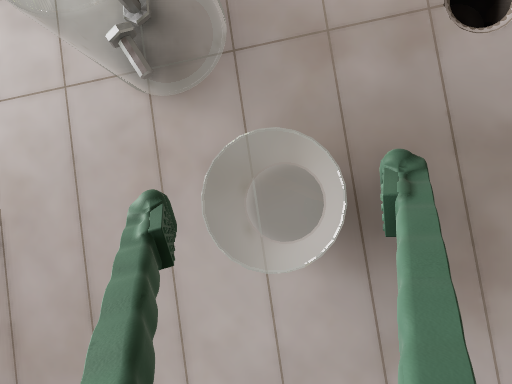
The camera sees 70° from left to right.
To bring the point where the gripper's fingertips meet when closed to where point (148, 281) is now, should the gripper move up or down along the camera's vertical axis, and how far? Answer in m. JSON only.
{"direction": "down", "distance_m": 0.027}

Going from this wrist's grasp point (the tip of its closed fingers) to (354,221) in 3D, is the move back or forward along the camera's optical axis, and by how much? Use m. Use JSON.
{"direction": "forward", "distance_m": 0.052}

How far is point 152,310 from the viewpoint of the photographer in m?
0.108

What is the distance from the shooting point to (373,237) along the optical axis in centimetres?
22.4

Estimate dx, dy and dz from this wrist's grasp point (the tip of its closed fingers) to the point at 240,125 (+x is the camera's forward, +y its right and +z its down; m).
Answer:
(0.066, -0.018, -0.044)

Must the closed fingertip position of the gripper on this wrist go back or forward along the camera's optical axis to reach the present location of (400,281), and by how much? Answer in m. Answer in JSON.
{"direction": "back", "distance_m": 0.081}

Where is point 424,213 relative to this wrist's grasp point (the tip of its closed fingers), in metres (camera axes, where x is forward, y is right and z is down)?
(-0.060, 0.044, 0.006)

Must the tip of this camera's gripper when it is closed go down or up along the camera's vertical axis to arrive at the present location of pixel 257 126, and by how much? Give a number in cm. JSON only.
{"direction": "up", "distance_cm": 4.3}

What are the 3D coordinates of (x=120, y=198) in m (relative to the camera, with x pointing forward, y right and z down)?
(0.250, -0.093, 0.004)

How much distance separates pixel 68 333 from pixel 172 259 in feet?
0.521

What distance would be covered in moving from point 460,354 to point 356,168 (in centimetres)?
16.9

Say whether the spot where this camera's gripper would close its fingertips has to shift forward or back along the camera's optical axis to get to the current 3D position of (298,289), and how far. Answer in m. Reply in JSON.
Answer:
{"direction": "forward", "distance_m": 0.056}

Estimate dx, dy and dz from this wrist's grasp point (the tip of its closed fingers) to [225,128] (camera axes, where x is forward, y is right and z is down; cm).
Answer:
(6.8, -2.8, -4.2)

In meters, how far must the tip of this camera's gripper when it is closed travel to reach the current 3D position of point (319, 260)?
0.076

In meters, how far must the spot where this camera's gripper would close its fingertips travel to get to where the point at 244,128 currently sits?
0.080

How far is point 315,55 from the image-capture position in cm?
23.4

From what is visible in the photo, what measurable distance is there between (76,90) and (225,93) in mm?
108

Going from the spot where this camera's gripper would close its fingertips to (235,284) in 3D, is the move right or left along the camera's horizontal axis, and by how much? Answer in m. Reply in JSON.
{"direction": "left", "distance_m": 0.021}

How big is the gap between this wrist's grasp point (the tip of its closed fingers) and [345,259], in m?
0.081

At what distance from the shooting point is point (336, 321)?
22.5 centimetres
